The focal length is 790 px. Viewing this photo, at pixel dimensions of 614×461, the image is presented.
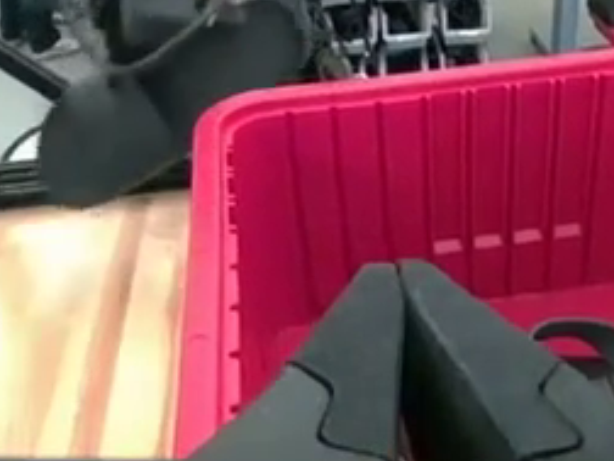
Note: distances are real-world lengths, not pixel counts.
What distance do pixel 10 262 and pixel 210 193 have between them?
1.331 feet

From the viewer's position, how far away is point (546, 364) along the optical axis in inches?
2.91

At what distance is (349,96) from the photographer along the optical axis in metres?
0.54

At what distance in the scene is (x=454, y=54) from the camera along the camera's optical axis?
97.73 inches

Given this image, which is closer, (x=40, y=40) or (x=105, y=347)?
(x=105, y=347)

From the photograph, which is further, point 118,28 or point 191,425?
point 118,28

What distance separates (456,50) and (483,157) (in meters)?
2.00

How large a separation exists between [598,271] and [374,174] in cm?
21.8

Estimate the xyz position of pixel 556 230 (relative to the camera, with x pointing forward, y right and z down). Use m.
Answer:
(0.616, 0.196, -0.001)

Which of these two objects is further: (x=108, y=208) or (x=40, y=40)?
(x=40, y=40)

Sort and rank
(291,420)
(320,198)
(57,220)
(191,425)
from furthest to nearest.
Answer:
(57,220) > (320,198) > (191,425) > (291,420)

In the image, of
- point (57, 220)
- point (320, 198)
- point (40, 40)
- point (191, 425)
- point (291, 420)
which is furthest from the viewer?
point (40, 40)

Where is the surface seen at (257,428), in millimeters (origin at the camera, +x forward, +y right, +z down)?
(63, -4, 15)

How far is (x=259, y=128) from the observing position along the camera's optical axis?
53.3cm

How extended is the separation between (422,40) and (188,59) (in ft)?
6.26

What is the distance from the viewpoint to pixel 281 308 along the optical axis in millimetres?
614

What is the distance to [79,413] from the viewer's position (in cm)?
59.9

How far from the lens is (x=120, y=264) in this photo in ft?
2.44

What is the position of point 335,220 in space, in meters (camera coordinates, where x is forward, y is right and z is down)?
(0.590, 0.021, -0.008)

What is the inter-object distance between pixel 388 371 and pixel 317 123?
477 millimetres

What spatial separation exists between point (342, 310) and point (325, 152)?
0.47m

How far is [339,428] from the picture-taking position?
6.3 cm

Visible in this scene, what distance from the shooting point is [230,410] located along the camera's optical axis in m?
0.32
